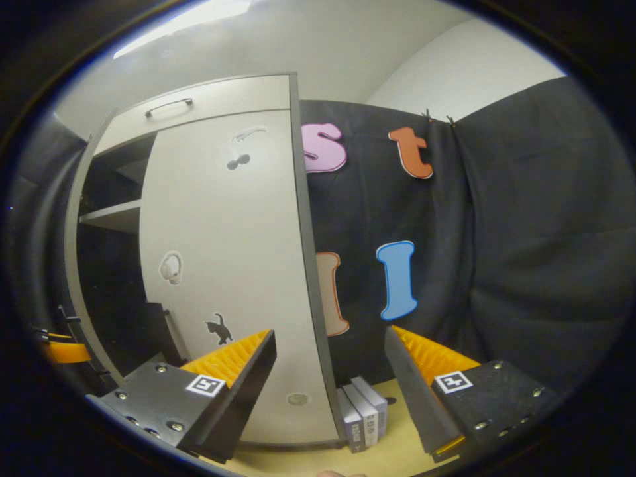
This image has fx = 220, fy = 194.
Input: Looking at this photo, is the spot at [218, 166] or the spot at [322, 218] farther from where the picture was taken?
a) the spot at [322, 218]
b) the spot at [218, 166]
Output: a
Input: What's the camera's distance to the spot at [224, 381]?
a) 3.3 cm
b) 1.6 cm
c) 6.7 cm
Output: c
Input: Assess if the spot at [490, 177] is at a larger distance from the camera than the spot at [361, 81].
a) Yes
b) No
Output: b
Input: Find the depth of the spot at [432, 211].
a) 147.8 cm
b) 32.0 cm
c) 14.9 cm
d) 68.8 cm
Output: d
